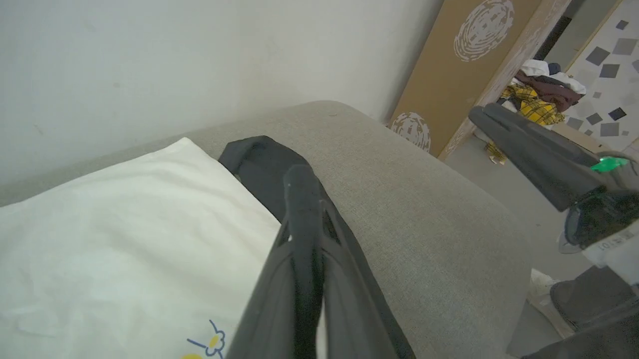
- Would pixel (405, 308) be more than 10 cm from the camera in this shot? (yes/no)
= yes
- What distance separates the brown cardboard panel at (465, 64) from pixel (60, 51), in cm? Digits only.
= 88.2
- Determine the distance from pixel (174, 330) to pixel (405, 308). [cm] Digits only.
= 19.7
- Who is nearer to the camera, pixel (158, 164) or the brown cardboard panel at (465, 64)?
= pixel (158, 164)
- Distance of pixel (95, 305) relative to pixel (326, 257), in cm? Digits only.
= 21.6
